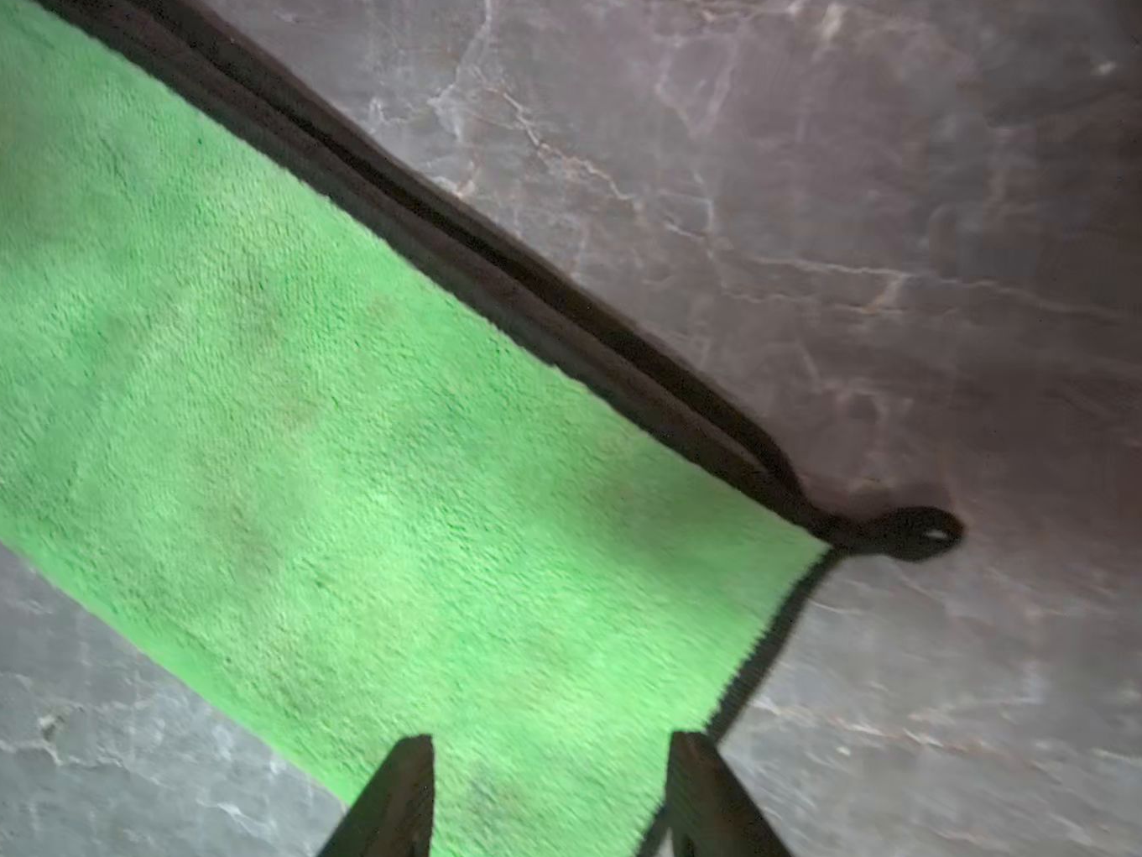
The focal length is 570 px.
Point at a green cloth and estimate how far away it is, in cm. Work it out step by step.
Pixel: (119, 337)
Edge pixels: (143, 649), (411, 265)
Size in pixels = √((411 − 143)² + (649 − 265)²) = 468 px
Real size ≈ 14.5 cm
Depth = focal length × real size / size in pixels = 570 × 14.5 / 468 = 17.7 cm
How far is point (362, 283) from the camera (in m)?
0.170
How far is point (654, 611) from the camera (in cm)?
16.9
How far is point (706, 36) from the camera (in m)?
0.157
